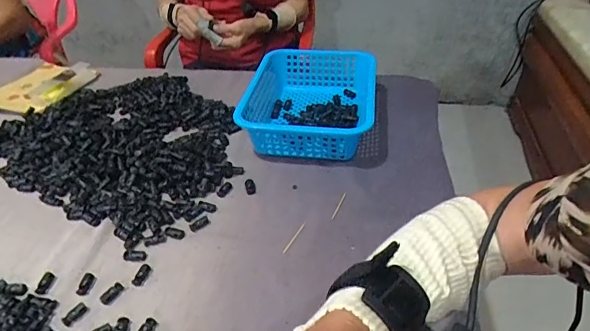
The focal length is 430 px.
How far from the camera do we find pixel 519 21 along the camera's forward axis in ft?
5.215

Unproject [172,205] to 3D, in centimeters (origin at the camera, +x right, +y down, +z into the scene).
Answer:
(-18.0, 5.9, 62.8)

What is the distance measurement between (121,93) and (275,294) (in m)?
0.613

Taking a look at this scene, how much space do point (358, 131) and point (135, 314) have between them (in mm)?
388

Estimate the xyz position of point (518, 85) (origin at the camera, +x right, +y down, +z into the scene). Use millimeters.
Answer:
(916, -326, 1750)

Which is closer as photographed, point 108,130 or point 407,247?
point 407,247

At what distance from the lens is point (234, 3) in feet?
3.442

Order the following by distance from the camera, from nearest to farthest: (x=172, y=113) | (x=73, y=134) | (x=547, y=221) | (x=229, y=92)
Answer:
(x=547, y=221), (x=73, y=134), (x=172, y=113), (x=229, y=92)

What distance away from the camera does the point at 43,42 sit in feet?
3.960

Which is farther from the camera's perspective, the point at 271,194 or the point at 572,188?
the point at 271,194

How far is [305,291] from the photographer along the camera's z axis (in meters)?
0.505

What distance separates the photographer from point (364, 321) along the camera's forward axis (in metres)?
0.229

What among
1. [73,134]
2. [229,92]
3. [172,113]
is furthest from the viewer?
[229,92]

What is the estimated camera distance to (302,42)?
1.257 meters

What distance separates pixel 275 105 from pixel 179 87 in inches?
8.28

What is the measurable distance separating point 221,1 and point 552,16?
1080mm

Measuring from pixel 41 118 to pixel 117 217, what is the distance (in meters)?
0.336

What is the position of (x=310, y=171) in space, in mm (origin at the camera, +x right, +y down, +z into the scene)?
(26, 10, 696)

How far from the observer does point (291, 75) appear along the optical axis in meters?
0.894

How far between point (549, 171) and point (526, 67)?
0.520m

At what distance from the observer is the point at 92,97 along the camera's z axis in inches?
34.70

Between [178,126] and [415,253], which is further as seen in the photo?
[178,126]

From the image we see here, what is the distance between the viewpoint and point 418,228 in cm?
29.7
